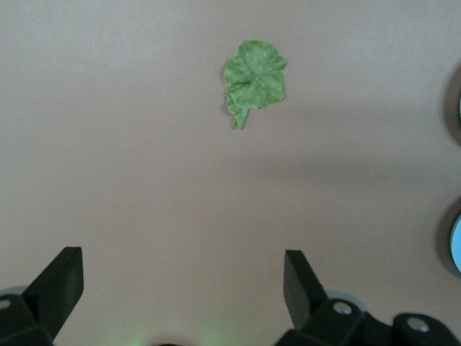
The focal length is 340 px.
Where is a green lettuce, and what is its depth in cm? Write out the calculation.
Position in the image: (254, 84)
Edge pixels: (224, 84), (283, 84)
Size in the image = 283 - 224 = 59 px
True size ≈ 9.9 cm
Distance = focal length · true size / size in the image = 340 · 9.9 / 59 = 57.1 cm
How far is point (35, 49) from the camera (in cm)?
57.3
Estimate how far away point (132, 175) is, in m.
0.61
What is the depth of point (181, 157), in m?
0.61
